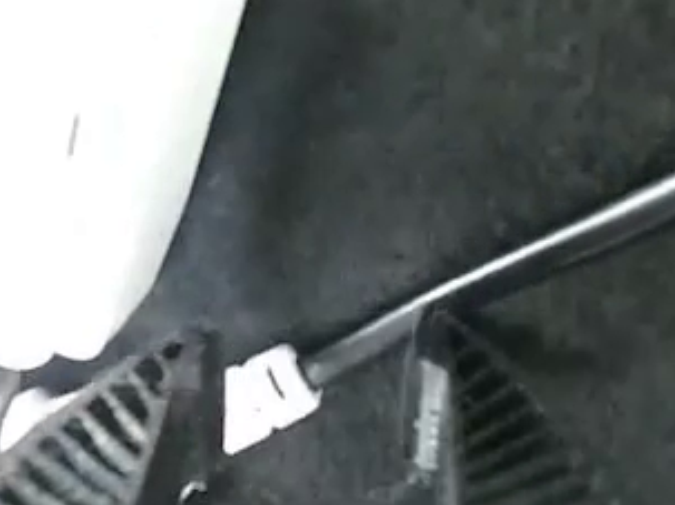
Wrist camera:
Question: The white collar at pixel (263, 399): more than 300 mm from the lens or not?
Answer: no

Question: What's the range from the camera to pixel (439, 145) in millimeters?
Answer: approx. 110 mm

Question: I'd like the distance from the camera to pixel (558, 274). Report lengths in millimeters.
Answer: approx. 113 mm

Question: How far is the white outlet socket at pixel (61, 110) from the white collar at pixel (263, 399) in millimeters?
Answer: approx. 47 mm

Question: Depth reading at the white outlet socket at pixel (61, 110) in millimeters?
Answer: approx. 102 mm

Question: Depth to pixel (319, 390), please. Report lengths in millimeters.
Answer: approx. 127 mm

